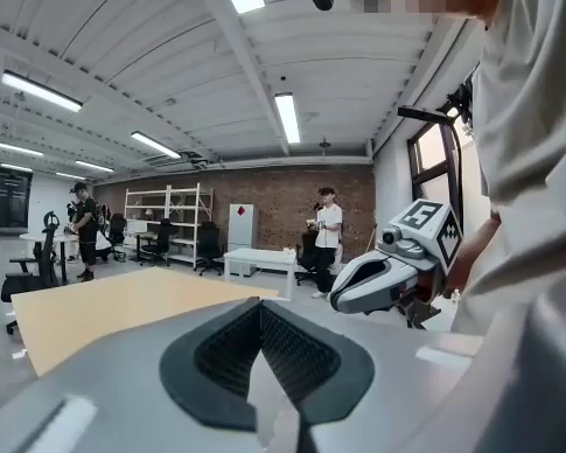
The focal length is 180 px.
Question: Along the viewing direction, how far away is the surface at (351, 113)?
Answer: 98.0 in

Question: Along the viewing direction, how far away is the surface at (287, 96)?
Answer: 66.7 in

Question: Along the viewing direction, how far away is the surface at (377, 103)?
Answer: 84.6 in

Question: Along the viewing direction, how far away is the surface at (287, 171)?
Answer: 164.4 in

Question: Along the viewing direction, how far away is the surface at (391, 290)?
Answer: 7.1 in

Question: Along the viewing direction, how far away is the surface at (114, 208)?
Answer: 208.5 in

